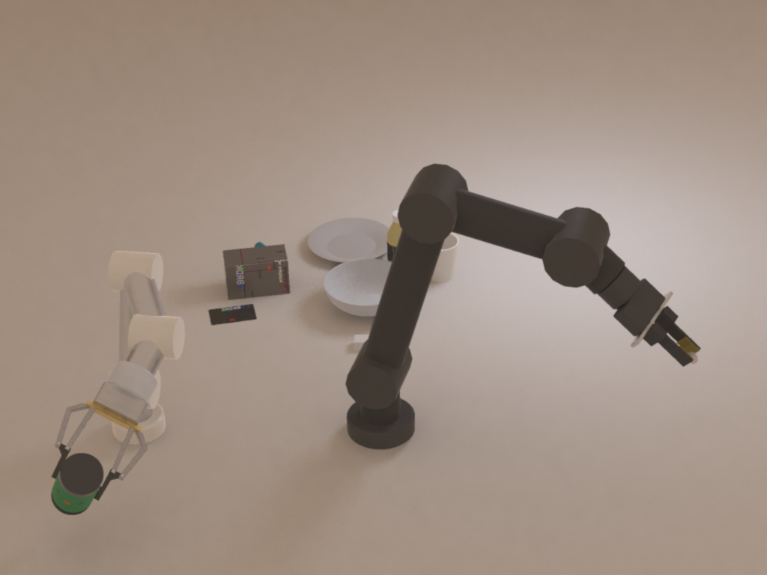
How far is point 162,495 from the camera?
100.29 inches

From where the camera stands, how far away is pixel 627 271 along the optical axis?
7.870 ft

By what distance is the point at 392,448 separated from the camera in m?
2.632

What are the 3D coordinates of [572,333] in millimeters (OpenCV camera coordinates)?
(347, 85, 2904)

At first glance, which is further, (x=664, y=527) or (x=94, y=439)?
(x=94, y=439)

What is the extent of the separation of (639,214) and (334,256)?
0.642 m

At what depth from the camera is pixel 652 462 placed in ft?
8.487

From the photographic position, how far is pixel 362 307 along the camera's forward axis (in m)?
2.909

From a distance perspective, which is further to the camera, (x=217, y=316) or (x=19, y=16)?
(x=19, y=16)

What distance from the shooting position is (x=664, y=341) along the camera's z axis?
7.921ft

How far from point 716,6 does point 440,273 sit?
152.9 cm

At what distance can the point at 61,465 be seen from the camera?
2.391 metres

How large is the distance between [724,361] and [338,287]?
73.4 centimetres

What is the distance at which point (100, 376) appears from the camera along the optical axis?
9.271ft

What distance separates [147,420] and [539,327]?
29.49 inches

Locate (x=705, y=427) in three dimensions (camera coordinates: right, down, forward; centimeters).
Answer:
(54.2, 23.6, 266.0)
